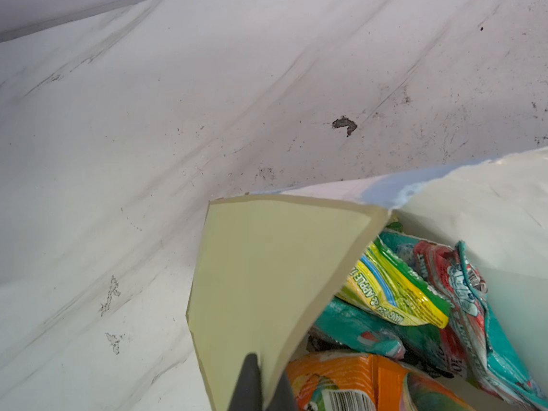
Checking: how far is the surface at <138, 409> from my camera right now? 0.396 m.
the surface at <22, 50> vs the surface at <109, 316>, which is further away The surface at <22, 50>.
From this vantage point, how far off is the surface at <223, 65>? 0.467 m.
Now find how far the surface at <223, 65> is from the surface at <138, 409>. 0.437 m.
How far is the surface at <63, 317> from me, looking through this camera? 0.423 m.
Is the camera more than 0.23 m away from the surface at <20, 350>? Yep.
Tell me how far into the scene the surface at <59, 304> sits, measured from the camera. 0.426 m.
